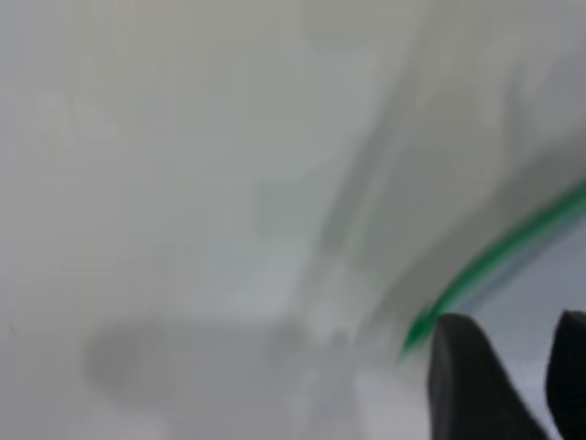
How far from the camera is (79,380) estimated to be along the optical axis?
23.7cm

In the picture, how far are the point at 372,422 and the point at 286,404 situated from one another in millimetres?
39

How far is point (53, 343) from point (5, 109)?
0.097 m

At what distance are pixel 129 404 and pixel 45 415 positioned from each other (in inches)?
1.32

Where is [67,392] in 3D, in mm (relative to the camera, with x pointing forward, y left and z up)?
(235, 96, -69)

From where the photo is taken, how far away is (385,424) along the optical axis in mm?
249

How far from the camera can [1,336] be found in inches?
9.28

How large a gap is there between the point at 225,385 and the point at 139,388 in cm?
3.6

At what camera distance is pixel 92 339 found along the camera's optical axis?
0.240 m

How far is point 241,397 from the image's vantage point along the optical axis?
24.3 cm

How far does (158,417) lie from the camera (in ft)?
0.781

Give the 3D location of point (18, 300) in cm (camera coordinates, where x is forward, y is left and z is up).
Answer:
(23.9, 11.8, -3.1)

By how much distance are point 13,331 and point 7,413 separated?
3.3 centimetres

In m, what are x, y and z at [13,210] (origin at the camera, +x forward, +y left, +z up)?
(0.236, 0.119, 0.007)

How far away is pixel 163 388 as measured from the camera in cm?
24.0

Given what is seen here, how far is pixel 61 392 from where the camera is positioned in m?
0.235

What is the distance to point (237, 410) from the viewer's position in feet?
0.796

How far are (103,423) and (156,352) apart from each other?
35mm
